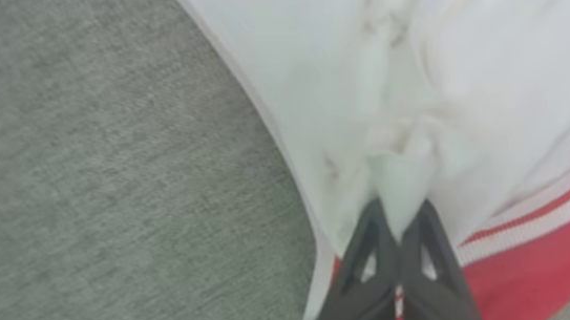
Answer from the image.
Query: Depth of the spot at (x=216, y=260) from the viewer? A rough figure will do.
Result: ~14 centimetres.
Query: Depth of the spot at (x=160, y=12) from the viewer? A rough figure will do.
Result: ~13 centimetres.
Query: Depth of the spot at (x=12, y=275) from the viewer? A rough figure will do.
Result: ~14 centimetres.
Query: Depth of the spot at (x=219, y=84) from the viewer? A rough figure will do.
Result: ~14 centimetres.
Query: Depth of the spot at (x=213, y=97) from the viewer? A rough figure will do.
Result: ~14 centimetres.
